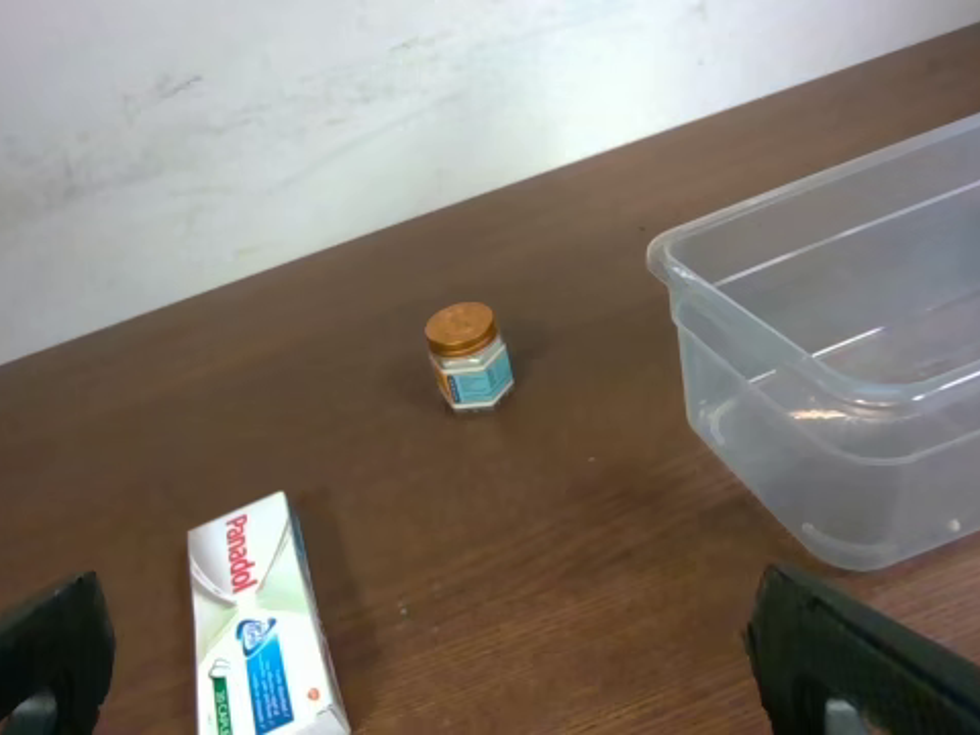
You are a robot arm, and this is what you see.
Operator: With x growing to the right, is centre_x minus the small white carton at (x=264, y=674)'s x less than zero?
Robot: no
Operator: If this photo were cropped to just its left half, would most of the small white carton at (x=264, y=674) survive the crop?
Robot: yes
